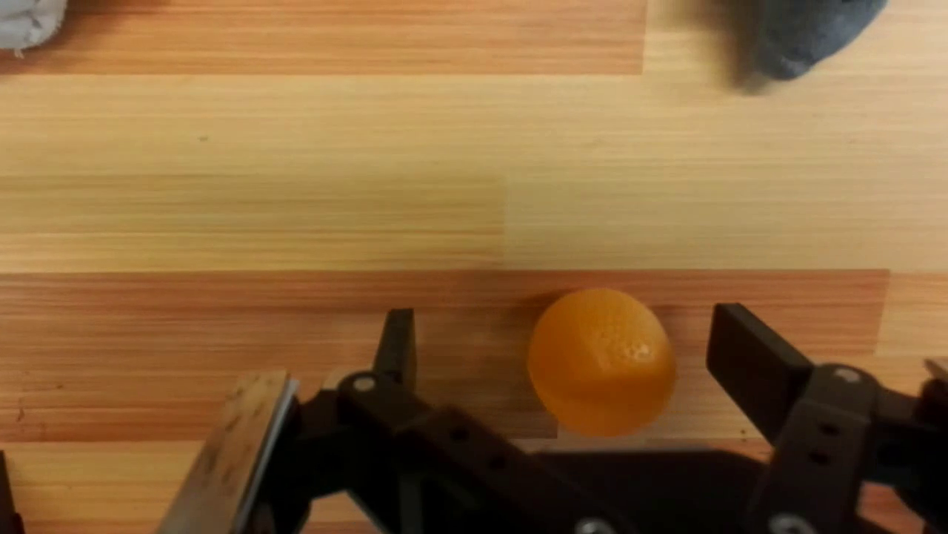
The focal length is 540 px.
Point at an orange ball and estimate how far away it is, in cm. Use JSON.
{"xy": [601, 358], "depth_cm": 15.3}
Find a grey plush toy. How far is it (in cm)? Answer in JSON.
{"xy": [808, 27], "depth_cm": 13.7}
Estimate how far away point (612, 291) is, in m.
0.166
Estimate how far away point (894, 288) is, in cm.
18.2
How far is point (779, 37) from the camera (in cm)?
14.4
